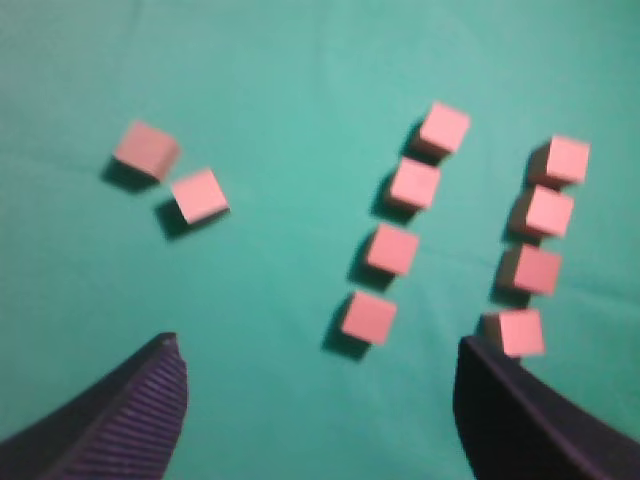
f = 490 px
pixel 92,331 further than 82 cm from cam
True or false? false
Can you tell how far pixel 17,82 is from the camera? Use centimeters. 37.5
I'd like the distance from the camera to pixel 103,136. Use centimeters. 37.2
